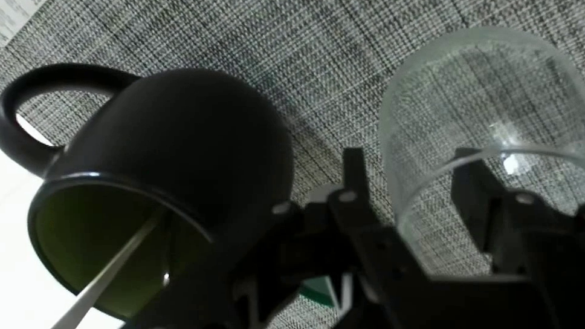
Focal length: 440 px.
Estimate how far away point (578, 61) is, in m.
0.22
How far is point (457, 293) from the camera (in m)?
0.09
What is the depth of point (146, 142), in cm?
17.2
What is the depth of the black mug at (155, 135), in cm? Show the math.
True span ≈ 10.8 cm
Endpoints: (29, 230), (233, 78)
Span in the image = √((233 − 29)² + (230 − 78)²) = 254 px
Depth = focal length × true span / span in the image = 440 × 10.8 / 254 = 18.7 cm
